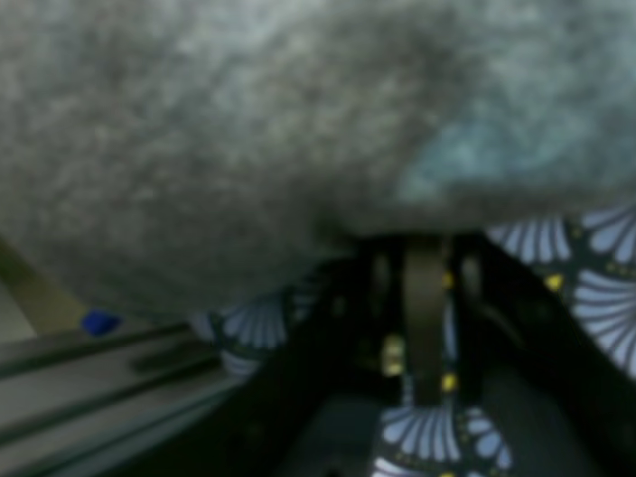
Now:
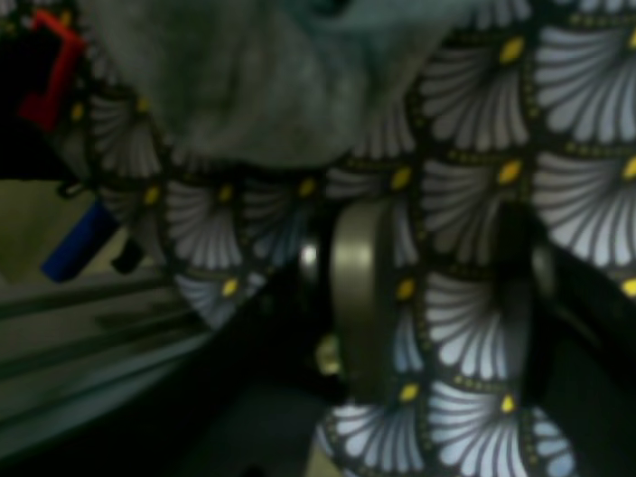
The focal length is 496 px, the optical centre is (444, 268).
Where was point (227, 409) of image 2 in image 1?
on the gripper
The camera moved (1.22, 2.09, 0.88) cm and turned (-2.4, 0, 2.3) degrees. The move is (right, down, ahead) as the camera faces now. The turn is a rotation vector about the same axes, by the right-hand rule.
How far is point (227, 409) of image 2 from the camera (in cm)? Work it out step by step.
In image 1: it moves with the camera, so can't triangulate
Depth by eye ~ 6.1 cm
